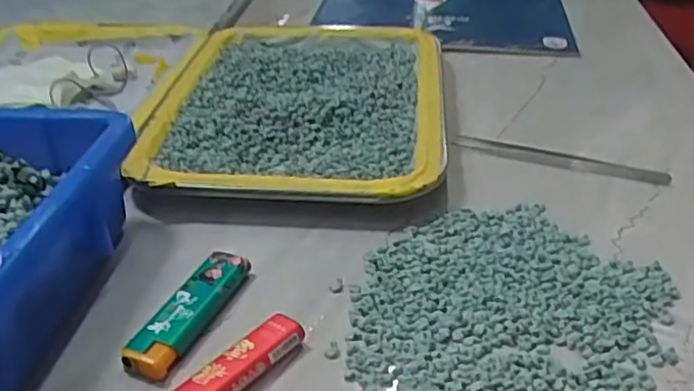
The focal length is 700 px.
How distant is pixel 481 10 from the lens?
775 millimetres

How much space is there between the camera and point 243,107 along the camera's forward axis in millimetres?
491

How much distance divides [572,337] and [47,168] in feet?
0.936

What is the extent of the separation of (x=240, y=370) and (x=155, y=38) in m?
0.432

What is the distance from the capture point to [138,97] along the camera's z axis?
55.6 centimetres

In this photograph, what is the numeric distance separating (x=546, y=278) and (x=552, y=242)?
0.033m

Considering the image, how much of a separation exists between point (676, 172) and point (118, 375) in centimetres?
34.6

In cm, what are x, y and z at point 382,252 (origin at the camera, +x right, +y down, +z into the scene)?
(1.8, 2.9, 36.4)

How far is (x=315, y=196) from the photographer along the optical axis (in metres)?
0.385

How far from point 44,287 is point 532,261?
23.3 cm

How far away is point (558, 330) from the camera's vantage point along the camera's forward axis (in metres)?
0.315

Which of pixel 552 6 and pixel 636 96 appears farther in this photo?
pixel 552 6

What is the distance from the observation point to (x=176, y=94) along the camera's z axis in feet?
1.636

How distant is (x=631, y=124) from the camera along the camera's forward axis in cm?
50.9

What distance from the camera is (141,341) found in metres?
0.306

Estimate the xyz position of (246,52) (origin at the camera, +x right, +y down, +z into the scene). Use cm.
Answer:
(-8.4, -11.9, 58.7)

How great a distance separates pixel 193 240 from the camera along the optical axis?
39.3cm

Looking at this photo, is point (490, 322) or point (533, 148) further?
point (533, 148)

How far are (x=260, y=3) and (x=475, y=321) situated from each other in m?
0.604

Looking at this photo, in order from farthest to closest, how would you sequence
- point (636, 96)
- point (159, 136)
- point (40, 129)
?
1. point (636, 96)
2. point (159, 136)
3. point (40, 129)

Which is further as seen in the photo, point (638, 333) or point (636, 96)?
point (636, 96)

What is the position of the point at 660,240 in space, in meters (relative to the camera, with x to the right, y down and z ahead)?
(0.170, 0.024, 0.380)

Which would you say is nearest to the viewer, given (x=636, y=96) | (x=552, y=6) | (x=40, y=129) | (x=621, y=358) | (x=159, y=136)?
(x=621, y=358)
